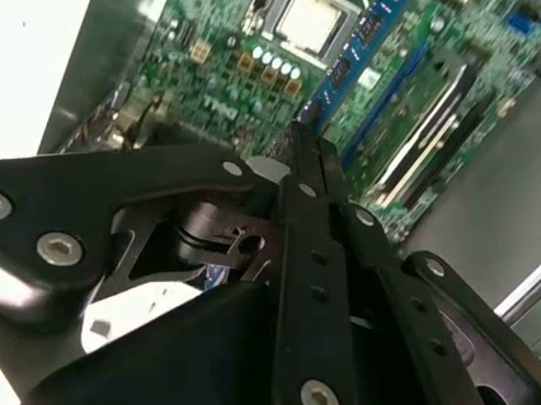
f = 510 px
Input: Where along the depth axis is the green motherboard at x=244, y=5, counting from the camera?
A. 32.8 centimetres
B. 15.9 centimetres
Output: A. 32.8 centimetres
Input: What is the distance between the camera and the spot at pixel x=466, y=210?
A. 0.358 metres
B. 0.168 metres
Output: A. 0.358 metres
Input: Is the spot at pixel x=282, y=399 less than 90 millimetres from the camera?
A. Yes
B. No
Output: A. Yes
